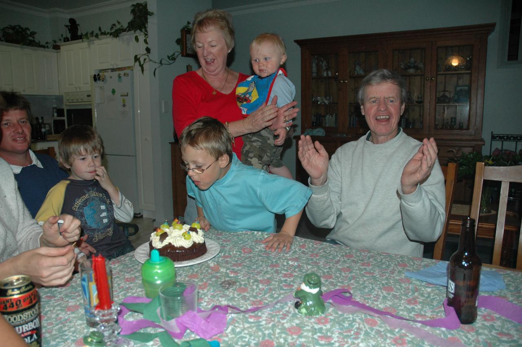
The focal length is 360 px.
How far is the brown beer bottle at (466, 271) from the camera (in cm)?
85.5
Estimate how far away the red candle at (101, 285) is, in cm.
78.3
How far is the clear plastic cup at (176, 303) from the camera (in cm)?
87.0
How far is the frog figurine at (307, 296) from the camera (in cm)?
89.2
